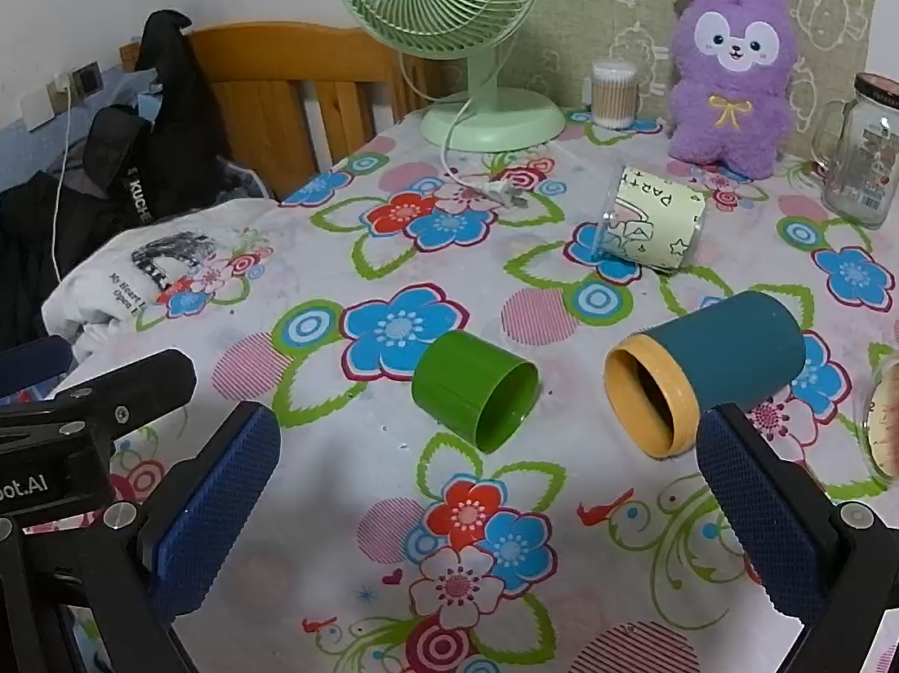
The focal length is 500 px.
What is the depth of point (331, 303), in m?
0.354
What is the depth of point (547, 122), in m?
0.563
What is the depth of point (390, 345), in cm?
31.9
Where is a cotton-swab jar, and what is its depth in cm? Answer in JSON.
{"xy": [614, 94], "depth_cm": 55.4}
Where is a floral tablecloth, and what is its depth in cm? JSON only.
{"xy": [491, 604], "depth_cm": 18.6}
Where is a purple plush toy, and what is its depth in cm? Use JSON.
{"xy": [732, 73], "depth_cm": 43.1}
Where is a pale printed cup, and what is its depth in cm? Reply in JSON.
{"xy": [655, 218], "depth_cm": 33.0}
